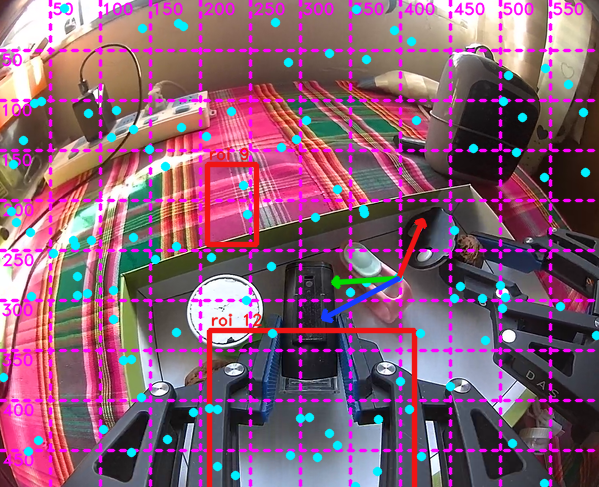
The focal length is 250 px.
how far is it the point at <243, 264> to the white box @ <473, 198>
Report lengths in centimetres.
They're about 17.4 centimetres apart.

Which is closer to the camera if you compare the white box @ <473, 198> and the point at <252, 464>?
The point at <252, 464> is closer.

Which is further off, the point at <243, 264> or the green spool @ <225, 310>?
The point at <243, 264>, I'd say.

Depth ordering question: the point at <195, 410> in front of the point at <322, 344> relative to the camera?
yes

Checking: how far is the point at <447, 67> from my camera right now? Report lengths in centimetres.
Estimated at 14.8 centimetres.

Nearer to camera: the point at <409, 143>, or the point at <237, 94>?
The nearer one is the point at <409, 143>.

